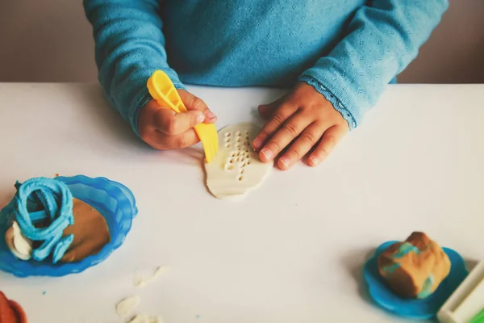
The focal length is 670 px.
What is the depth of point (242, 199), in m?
0.640
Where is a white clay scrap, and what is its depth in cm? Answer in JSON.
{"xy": [235, 163], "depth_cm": 67.4}
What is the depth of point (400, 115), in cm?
72.7
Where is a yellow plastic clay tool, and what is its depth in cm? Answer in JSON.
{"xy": [177, 106], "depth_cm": 67.1}
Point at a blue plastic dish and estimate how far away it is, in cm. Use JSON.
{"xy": [413, 304], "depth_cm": 55.5}
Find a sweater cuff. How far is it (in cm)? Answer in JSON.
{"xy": [331, 99], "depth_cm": 70.9}
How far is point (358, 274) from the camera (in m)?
0.580
